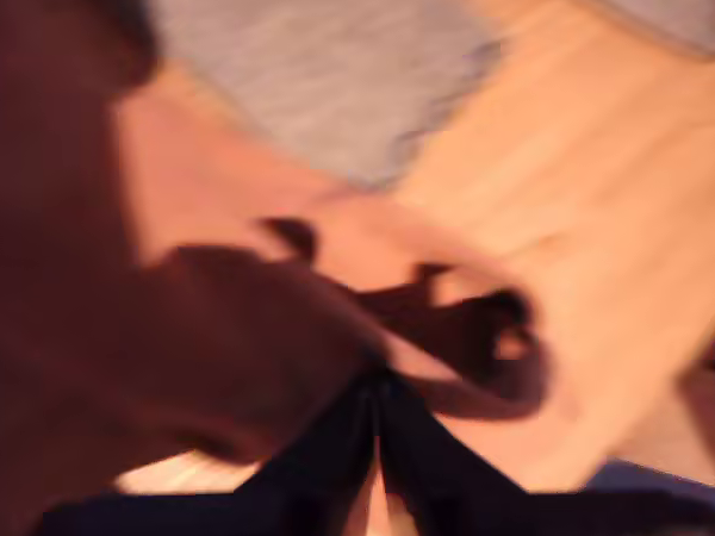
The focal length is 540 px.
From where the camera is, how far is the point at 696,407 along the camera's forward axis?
26.4cm

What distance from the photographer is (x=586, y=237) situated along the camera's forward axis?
8.71 inches

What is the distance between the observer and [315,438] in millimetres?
96

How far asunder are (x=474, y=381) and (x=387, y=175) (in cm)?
8.1

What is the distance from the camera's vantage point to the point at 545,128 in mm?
208

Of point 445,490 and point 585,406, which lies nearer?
point 445,490

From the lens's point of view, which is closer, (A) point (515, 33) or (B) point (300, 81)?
(B) point (300, 81)

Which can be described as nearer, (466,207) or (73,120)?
(73,120)

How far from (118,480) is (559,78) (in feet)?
0.672

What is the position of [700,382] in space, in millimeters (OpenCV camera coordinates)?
(166, 56, 262)

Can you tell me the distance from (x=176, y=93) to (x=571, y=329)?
0.561ft

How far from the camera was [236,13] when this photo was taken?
0.151 m

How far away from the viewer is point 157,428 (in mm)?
151

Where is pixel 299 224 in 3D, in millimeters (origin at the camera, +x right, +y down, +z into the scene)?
(-18, -13, 167)

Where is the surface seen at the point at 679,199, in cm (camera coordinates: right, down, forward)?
(14.5, -3.1, 24.5)

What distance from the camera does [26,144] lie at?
13.5 cm

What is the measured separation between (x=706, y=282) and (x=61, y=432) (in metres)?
0.270

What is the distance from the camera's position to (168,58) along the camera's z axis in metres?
0.148

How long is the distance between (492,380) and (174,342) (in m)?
0.115

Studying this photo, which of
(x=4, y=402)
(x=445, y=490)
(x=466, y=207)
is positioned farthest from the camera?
(x=466, y=207)

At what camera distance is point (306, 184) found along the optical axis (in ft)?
0.542

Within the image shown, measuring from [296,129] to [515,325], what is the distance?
0.365 ft

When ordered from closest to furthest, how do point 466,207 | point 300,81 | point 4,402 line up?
point 4,402 < point 300,81 < point 466,207
